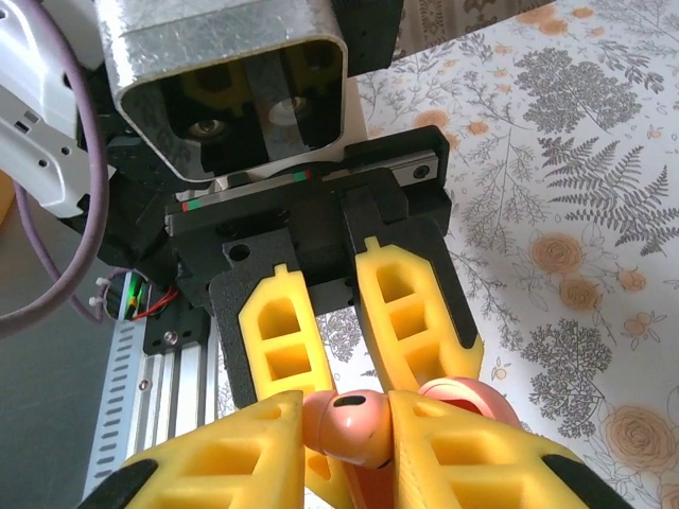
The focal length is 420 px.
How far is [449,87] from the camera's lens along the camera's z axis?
0.506m

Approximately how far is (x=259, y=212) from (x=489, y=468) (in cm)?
9.1

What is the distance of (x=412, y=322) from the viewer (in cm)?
11.4

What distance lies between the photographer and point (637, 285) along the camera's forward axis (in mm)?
318

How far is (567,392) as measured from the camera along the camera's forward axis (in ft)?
0.960

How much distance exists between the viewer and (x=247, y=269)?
0.115m

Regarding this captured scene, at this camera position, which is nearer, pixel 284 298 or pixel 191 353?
pixel 284 298

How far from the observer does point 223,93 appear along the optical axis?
3.16 inches

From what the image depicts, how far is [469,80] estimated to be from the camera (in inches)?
19.74

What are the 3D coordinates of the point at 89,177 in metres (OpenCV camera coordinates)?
(-0.201, -0.061, 0.326)

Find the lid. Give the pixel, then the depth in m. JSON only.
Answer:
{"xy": [477, 401], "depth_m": 0.083}

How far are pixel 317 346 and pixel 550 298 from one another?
284 mm

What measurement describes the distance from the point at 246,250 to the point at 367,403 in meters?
0.060

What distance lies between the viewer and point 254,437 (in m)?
0.071

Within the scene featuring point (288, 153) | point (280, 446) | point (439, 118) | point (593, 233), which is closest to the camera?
point (280, 446)

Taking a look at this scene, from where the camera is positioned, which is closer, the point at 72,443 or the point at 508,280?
the point at 508,280

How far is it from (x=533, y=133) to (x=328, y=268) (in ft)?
1.210

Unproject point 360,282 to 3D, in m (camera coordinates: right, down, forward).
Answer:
(0.005, 0.008, 0.114)
